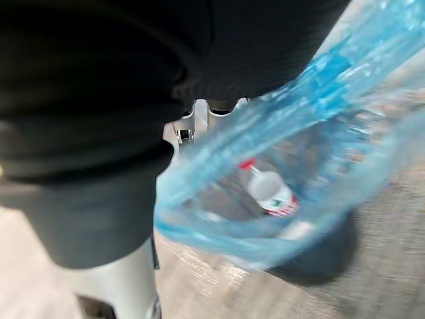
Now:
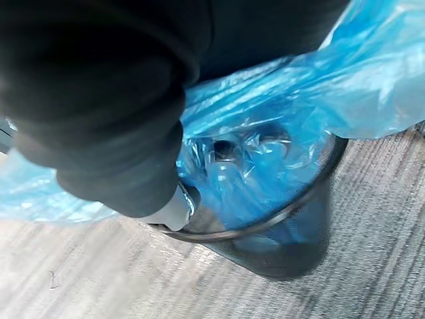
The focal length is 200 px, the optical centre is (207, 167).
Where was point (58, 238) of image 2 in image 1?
hidden
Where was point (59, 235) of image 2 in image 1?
hidden
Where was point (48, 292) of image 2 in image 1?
hidden
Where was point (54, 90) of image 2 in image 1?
on the gripper
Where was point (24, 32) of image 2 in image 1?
on the gripper
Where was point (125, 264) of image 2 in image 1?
[162, 276]
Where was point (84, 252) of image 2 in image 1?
hidden
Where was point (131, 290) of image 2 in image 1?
[170, 302]
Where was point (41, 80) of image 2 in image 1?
on the gripper
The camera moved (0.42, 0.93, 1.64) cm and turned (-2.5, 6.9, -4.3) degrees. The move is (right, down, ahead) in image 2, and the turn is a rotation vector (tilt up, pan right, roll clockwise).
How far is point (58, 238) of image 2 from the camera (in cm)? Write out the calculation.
In image 1: hidden, so can't triangulate
Depth ≈ 65.8 cm
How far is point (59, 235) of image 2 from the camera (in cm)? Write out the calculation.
In image 1: hidden, so can't triangulate
Depth ≈ 66.3 cm
